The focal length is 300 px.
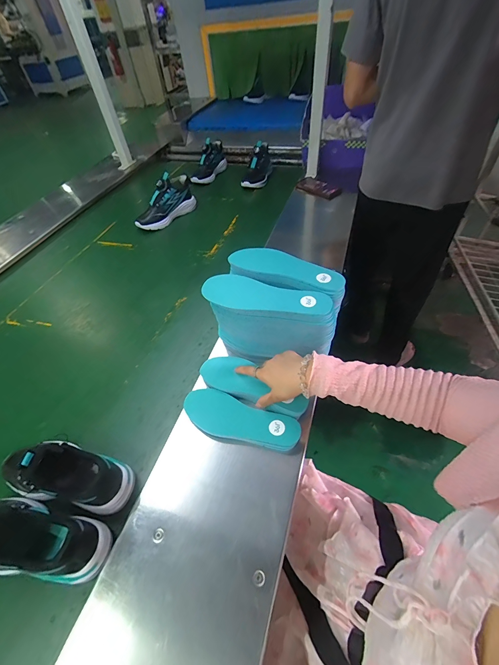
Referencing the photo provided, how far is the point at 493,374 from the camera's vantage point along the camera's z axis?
129.8cm

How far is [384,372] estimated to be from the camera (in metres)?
0.44

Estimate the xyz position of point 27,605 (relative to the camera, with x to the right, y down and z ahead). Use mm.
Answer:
(-315, 389, 422)

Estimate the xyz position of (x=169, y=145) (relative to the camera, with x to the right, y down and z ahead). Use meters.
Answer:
(-0.413, -0.968, 1.536)

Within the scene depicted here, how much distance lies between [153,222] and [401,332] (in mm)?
1187

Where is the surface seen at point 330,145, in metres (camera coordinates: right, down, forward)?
(0.303, -0.696, 1.105)

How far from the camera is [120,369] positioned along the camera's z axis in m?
0.67

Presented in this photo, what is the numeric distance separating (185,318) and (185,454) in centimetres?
34.8

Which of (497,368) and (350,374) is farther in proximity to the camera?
(497,368)

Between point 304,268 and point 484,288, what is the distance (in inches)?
46.83

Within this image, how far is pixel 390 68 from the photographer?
0.72m

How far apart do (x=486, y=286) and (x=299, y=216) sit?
0.90m

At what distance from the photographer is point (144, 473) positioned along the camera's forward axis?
20.46 inches

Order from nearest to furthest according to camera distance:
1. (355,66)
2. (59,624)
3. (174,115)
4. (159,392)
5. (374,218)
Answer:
(59,624) → (159,392) → (355,66) → (374,218) → (174,115)

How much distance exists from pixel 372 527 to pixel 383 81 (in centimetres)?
101.3

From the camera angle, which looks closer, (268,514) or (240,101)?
(268,514)

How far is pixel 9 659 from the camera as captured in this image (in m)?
0.39

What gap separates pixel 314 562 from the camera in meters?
0.50

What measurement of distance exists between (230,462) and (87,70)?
1.47m

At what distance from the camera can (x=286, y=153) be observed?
139.5 centimetres

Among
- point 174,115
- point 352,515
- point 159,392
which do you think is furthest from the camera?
point 174,115

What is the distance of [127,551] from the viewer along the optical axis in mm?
423

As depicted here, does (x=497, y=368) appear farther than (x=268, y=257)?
Yes
